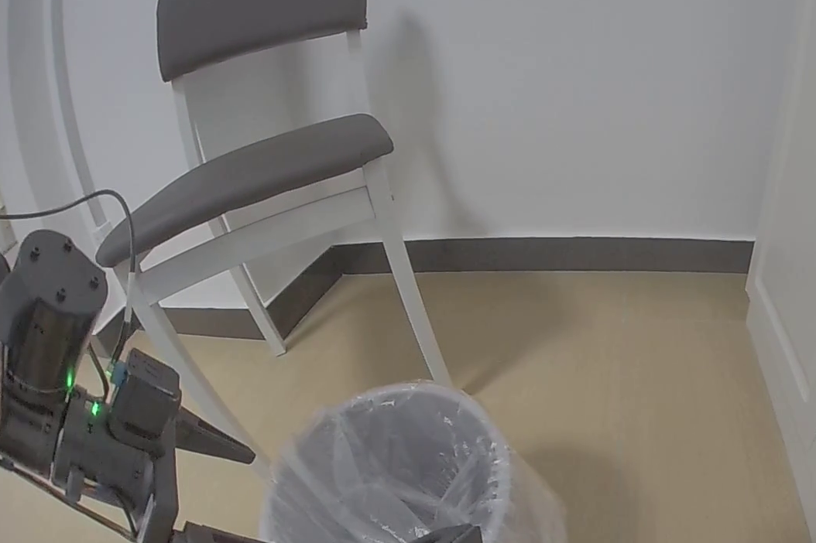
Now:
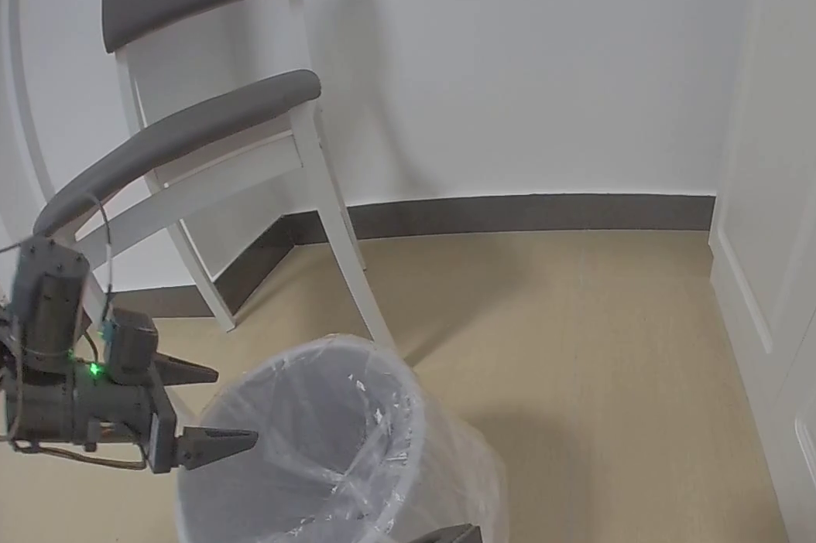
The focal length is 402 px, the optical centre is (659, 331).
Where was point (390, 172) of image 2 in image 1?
[442, 211]
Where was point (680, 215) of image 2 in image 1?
[718, 259]
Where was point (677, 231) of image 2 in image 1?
[715, 274]
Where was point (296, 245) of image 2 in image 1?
[346, 274]
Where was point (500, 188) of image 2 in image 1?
[547, 230]
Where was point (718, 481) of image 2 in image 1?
[756, 517]
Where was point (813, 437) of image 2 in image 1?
out of view
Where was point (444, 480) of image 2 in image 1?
[527, 517]
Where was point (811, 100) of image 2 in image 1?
out of view
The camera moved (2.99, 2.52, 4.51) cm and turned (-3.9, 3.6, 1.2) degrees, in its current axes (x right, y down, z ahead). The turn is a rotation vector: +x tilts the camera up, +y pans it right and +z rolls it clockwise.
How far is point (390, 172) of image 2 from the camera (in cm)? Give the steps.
In image 1: (442, 211)
Lens distortion: too large to triangulate
Depth by eye ~ 76.3 cm
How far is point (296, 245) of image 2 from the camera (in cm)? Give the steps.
In image 1: (346, 274)
Lens distortion: too large to triangulate
Depth by eye ~ 82.0 cm
